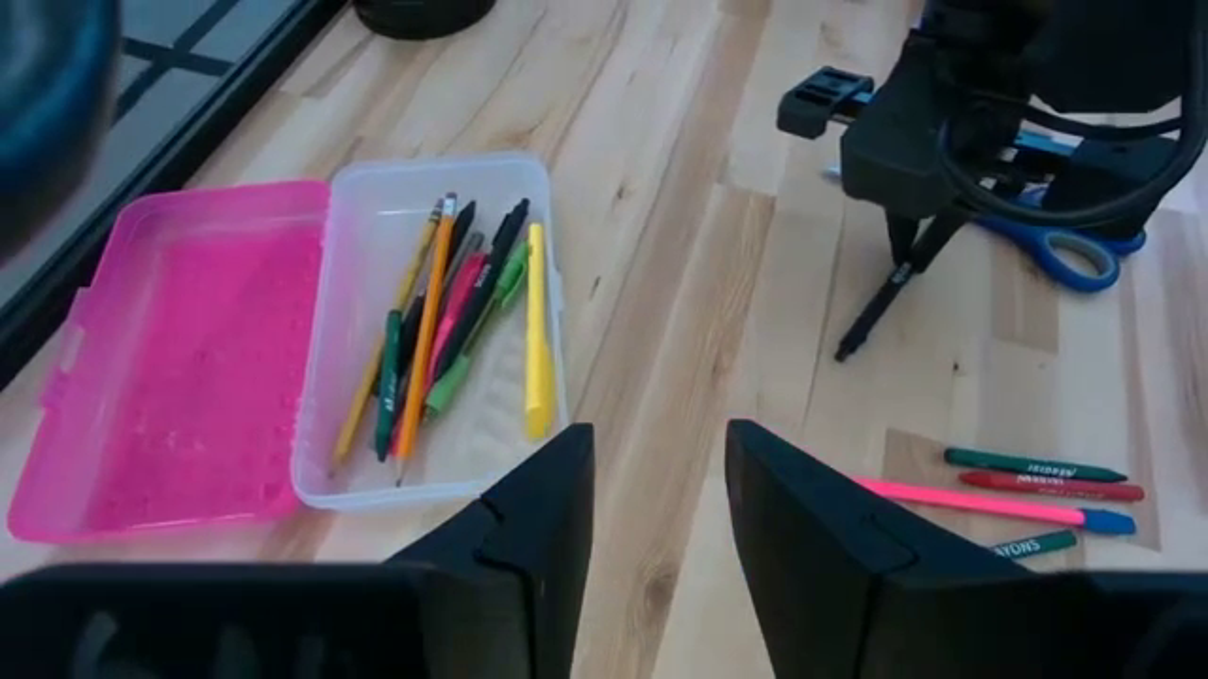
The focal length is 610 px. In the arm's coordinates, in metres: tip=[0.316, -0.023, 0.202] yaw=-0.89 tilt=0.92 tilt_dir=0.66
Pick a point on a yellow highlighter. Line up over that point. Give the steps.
Yellow highlighter: at (538, 359)
Going straight down, the gripper lands at: (623, 625)
Offset right in the picture: about -0.045 m
Offset up in the picture: about 0.133 m
Picture right, in the arm's axes = (cos(yaw), sin(yaw)) = (cos(-0.89), sin(-0.89)) = (0.629, -0.777)
Picture up, in the arm's axes = (-sin(yaw), cos(yaw)) = (0.777, 0.629)
Move = offset right * picture right + offset up * picture up = -0.045 * (0.629, -0.777) + 0.133 * (0.777, 0.629) = (0.075, 0.119) m
Target = tip + move = (0.316, -0.023) + (0.075, 0.119) = (0.391, 0.096) m
Distance to move = sqrt(0.075^2 + 0.119^2) = 0.141 m
Lined up before the move (within 0.02 m)? 0.141 >= 0.02, so no
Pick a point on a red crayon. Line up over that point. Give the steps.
Red crayon: at (988, 480)
Going straight down, the gripper lands at: (623, 625)
Offset right in the picture: about 0.187 m
Offset up in the picture: about 0.065 m
Picture right, in the arm's axes = (cos(yaw), sin(yaw)) = (cos(-0.89), sin(-0.89)) = (0.629, -0.777)
Picture up, in the arm's axes = (-sin(yaw), cos(yaw)) = (0.777, 0.629)
Move = offset right * picture right + offset up * picture up = 0.187 * (0.629, -0.777) + 0.065 * (0.777, 0.629) = (0.168, -0.104) m
Target = tip + move = (0.316, -0.023) + (0.168, -0.104) = (0.484, -0.127) m
Distance to move = sqrt(0.168^2 + (-0.104)^2) = 0.198 m
Lined up before the move (within 0.02 m)? 0.198 >= 0.02, so no
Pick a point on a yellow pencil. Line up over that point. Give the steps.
Yellow pencil: at (435, 217)
Going straight down, the gripper lands at: (623, 625)
Offset right in the picture: about -0.116 m
Offset up in the picture: about 0.236 m
Picture right, in the arm's axes = (cos(yaw), sin(yaw)) = (cos(-0.89), sin(-0.89)) = (0.629, -0.777)
Picture up, in the arm's axes = (-sin(yaw), cos(yaw)) = (0.777, 0.629)
Move = offset right * picture right + offset up * picture up = -0.116 * (0.629, -0.777) + 0.236 * (0.777, 0.629) = (0.110, 0.239) m
Target = tip + move = (0.316, -0.023) + (0.110, 0.239) = (0.426, 0.216) m
Distance to move = sqrt(0.110^2 + 0.239^2) = 0.263 m
Lined up before the move (within 0.02 m)? 0.263 >= 0.02, so no
